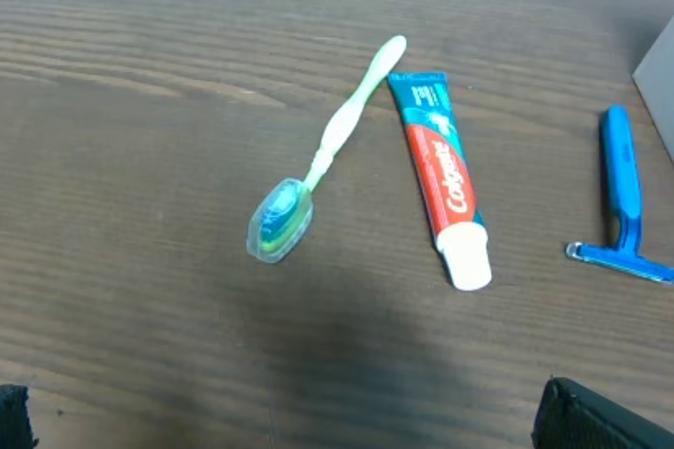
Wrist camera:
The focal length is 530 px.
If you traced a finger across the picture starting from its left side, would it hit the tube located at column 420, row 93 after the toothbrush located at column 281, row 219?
yes
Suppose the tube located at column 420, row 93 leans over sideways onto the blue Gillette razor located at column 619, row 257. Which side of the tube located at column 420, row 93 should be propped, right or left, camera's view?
right
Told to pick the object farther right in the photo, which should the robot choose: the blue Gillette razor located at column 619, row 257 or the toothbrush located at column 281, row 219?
the blue Gillette razor
